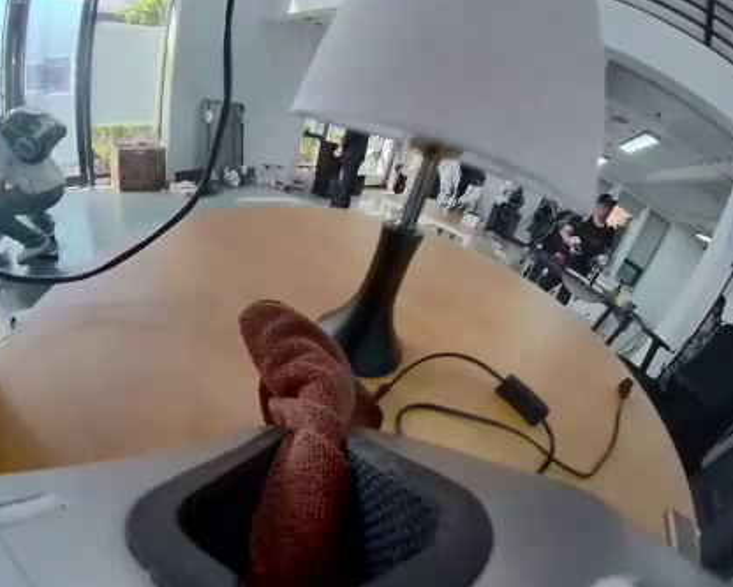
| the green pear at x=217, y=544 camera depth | no green pear in this image |
| viewer distance to the cloth at x=298, y=455 | 0.08 meters |
